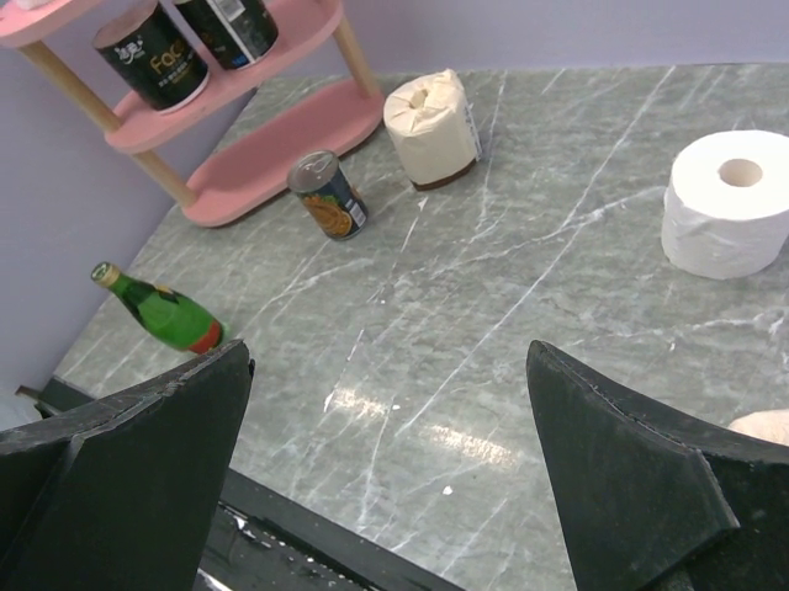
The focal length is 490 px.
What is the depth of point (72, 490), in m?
0.070
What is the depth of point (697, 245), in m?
0.467
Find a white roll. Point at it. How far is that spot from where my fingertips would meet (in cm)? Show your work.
Where the fingertips would meet: at (386, 353), depth ≈ 14.9 cm
White roll: at (729, 203), depth ≈ 42.6 cm
Forward = object depth − fingertip depth = 42.6 − 14.9 = 27.7 cm
Right of the fingertips ≈ 29.4 cm
Down from the fingertips ≈ -9.8 cm
Distance = √(forward² + right² + down²) = √(27.7² + 29.4² + (-9.8)²) = 41.6 cm
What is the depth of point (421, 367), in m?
0.558
